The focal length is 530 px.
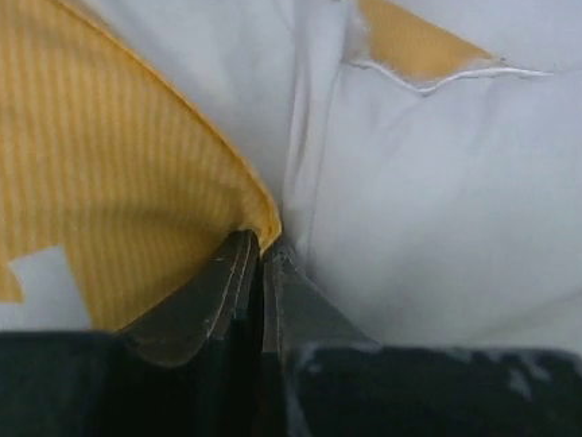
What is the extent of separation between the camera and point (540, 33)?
28.8cm

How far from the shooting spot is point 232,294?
96 millimetres

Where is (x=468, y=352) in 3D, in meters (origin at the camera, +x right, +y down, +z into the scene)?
(0.011, 0.008, 0.034)

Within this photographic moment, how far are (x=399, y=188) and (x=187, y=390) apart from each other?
0.503 feet

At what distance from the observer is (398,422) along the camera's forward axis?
0.101ft

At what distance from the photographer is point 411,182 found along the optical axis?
0.19m

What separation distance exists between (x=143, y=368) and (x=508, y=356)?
0.086 feet

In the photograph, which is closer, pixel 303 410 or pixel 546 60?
pixel 303 410

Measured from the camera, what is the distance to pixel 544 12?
29.2cm

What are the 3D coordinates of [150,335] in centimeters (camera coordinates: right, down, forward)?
(-2.0, 1.7, 7.6)

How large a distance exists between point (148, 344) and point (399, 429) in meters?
0.05

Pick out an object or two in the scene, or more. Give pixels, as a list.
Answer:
- pillow (489, 205)
- pillowcase (46, 139)

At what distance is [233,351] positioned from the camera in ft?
0.26

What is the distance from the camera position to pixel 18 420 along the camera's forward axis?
0.03 meters

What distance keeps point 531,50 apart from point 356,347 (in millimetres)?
302

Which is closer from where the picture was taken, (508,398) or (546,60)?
(508,398)

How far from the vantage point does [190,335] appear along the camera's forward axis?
3.03 inches

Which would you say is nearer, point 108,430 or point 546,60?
point 108,430
